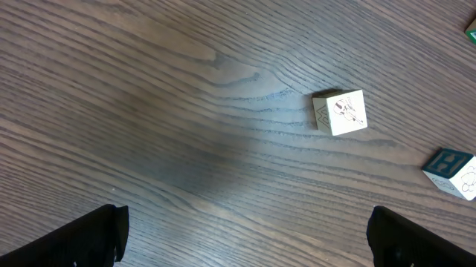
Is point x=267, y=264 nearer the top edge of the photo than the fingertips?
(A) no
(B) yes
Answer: (A) no
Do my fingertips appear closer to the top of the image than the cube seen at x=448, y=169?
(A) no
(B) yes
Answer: (A) no
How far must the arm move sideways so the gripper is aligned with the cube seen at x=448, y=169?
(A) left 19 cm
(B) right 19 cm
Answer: (B) right 19 cm
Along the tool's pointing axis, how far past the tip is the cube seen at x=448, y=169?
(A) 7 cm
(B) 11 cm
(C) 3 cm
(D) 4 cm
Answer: (B) 11 cm
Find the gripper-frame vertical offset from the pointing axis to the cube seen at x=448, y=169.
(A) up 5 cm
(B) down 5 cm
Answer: (B) down 5 cm
